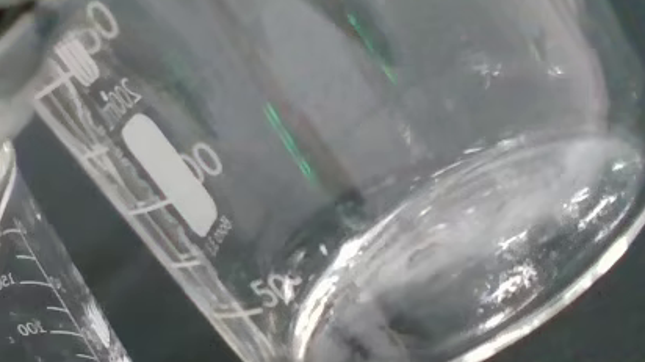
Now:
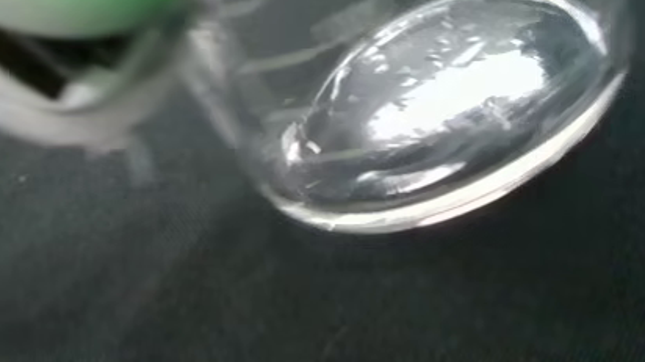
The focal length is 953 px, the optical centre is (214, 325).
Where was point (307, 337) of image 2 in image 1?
out of view
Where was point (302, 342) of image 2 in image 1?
out of view
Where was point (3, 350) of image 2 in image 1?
out of view
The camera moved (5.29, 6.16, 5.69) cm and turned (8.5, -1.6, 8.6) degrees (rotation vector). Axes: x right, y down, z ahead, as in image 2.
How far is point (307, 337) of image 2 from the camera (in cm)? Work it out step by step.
In image 1: out of view, so can't triangulate
Depth ≈ 13.6 cm
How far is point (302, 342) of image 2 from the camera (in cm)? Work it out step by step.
In image 1: out of view, so can't triangulate
Depth ≈ 13.6 cm
